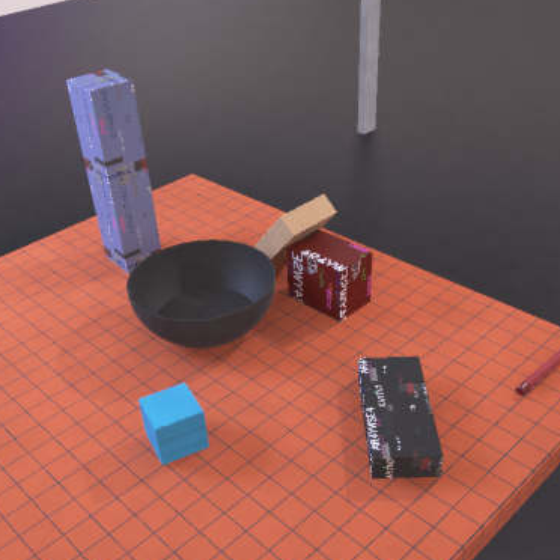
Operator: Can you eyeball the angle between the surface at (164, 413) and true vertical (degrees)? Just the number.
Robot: 90
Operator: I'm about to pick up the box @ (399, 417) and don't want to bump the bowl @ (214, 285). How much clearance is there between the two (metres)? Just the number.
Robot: 0.096
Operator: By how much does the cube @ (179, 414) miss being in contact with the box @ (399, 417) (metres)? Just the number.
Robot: 0.121
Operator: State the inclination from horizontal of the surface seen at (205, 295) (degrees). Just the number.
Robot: 1
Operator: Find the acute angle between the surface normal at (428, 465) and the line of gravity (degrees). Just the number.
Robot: 89
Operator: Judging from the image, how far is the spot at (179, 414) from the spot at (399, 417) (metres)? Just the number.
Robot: 0.164
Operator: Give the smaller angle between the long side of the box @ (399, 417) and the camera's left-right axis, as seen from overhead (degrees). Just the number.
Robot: 90
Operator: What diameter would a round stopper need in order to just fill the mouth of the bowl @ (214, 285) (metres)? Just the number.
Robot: 0.134
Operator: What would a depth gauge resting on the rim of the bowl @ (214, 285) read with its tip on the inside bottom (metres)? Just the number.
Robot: 0.044
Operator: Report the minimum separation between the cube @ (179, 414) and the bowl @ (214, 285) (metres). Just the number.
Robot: 0.062
